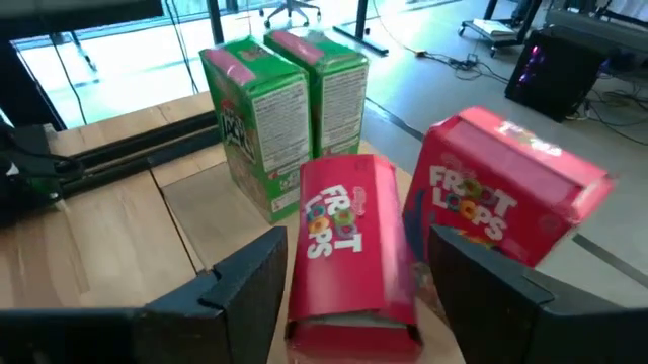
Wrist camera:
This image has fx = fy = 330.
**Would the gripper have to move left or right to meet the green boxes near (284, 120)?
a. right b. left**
b.

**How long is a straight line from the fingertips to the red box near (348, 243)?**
0.4 inches

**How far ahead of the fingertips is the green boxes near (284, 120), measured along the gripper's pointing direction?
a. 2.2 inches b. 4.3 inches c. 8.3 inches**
b.

